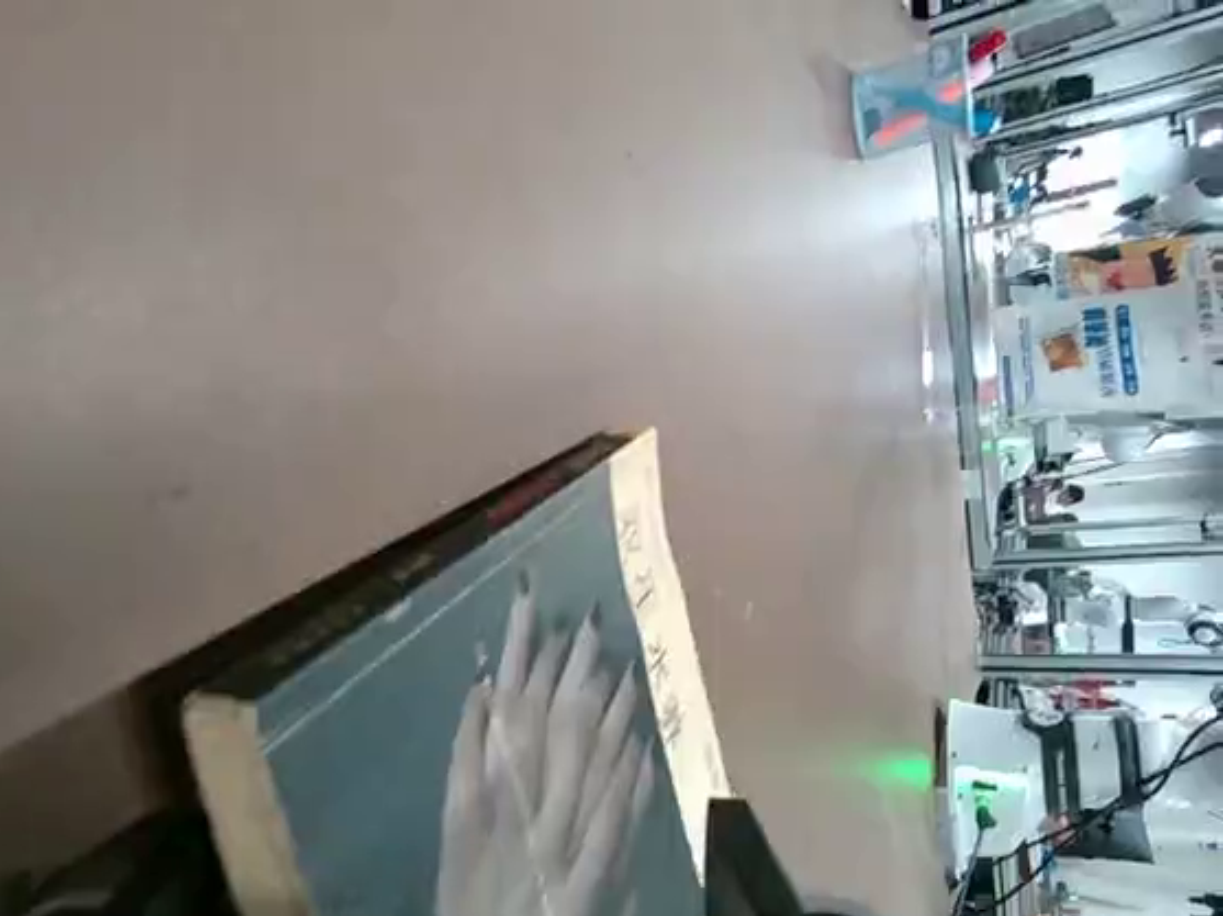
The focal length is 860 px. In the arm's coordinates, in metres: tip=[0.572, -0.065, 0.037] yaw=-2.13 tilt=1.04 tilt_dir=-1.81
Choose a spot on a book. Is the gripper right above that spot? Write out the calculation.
Book: at (462, 774)
Spot straight below the gripper: (449, 812)
Gap right in the image: about 0.006 m
Gap up in the image: about 0.006 m
Image right, in the arm's axes = (cos(yaw), sin(yaw)) = (cos(-2.13), sin(-2.13)) = (-0.531, -0.848)
Image up, in the arm's axes = (-sin(yaw), cos(yaw)) = (0.848, -0.531)
Move = gap right * image right + gap up * image up = 0.006 * (-0.531, -0.848) + 0.006 * (0.848, -0.531) = (0.002, -0.008) m
Target = tip + move = (0.572, -0.065) + (0.002, -0.008) = (0.574, -0.073) m
Distance to move = sqrt(0.002^2 + (-0.008)^2) = 0.008 m
Lined up (within 0.02 m)? 0.008 < 0.02, so yes
